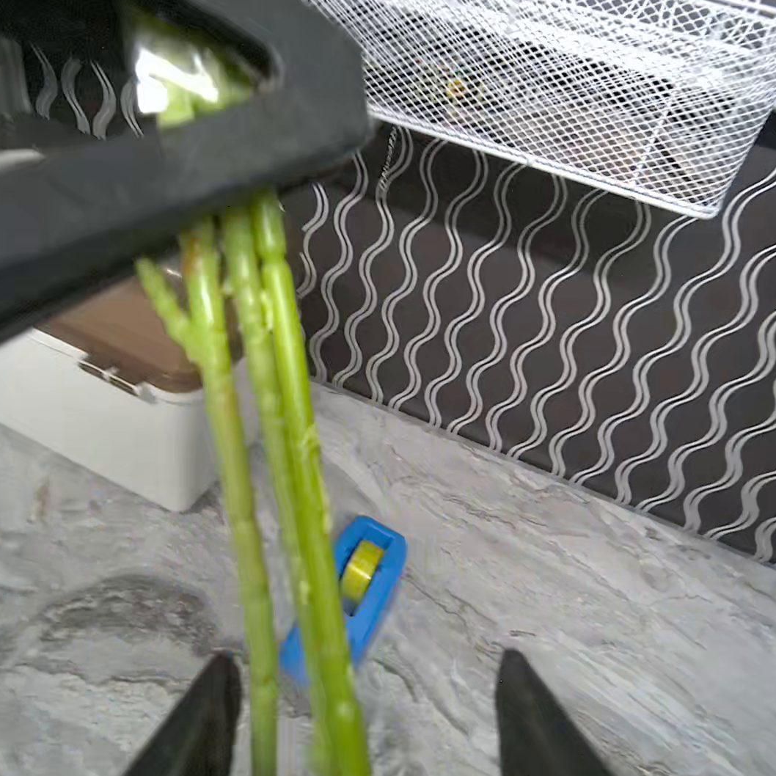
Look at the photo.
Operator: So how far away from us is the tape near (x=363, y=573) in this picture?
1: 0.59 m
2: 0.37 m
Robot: 2
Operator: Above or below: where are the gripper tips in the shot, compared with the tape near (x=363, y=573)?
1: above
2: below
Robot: 2
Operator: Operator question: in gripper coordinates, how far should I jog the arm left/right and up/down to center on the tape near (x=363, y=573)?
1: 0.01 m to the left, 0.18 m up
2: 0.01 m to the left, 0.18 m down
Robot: 2
